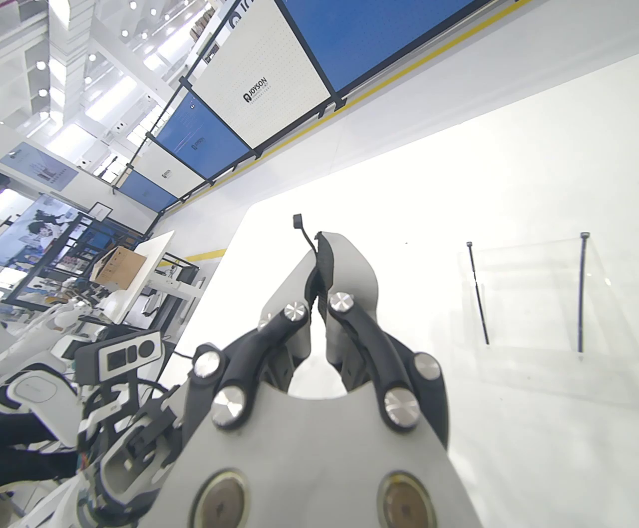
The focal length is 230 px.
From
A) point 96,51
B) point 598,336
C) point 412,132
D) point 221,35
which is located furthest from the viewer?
point 96,51

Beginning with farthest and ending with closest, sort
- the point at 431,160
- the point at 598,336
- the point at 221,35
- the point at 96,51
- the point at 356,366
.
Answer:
the point at 96,51
the point at 221,35
the point at 431,160
the point at 598,336
the point at 356,366

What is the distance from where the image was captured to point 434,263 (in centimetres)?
29.0

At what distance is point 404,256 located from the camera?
322 mm

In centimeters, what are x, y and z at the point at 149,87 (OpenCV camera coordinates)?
(-318.9, -273.5, 380.7)

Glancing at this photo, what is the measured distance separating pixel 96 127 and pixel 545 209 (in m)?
6.074

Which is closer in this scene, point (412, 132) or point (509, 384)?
point (509, 384)

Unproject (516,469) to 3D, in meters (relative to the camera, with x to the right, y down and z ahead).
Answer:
(0.139, 0.170, 0.170)

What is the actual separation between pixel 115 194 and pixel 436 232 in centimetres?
549.7

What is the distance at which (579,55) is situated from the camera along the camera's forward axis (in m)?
1.038

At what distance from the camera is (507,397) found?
0.633ft

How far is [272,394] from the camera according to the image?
60 millimetres

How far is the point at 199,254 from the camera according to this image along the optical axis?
2.656m

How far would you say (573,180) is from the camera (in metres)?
0.245

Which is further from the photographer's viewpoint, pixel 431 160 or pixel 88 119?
pixel 88 119

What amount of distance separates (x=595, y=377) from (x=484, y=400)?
0.268ft

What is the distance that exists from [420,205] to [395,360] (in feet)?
1.046

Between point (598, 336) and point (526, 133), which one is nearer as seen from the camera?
point (598, 336)

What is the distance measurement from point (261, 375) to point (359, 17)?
7.870 feet

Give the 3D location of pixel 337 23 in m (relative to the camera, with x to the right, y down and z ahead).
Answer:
(0.015, -1.726, 1.721)

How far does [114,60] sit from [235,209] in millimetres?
3531

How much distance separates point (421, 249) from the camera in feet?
1.020

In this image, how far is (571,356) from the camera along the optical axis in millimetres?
183
